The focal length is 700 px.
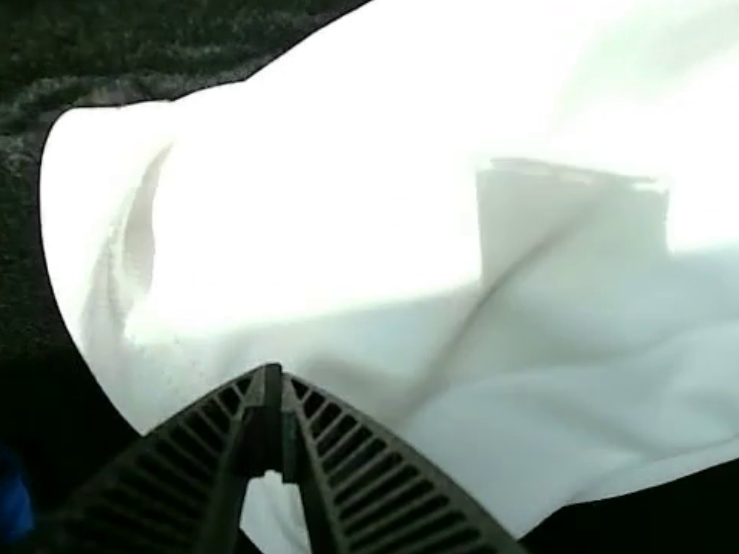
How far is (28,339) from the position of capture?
0.162 m

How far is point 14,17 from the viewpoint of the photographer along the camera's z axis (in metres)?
0.136

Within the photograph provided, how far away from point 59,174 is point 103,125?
0.014 m

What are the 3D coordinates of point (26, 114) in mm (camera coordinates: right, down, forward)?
(-71, -34, 143)

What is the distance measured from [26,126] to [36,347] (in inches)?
2.06

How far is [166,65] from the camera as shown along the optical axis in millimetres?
142

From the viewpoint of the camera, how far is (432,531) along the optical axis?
0.090 metres

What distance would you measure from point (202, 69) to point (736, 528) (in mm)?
187

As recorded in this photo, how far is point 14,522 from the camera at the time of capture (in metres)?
0.172

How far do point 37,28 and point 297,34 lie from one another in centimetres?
5.2

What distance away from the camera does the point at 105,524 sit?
3.40 inches

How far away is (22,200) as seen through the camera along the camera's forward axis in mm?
149

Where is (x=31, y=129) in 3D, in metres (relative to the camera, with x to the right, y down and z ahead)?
(-0.071, -0.031, 0.144)

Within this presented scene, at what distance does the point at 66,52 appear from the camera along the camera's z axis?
0.458 feet

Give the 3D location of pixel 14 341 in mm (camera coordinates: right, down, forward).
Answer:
(-84, 15, 162)

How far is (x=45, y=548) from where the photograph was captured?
0.082 metres
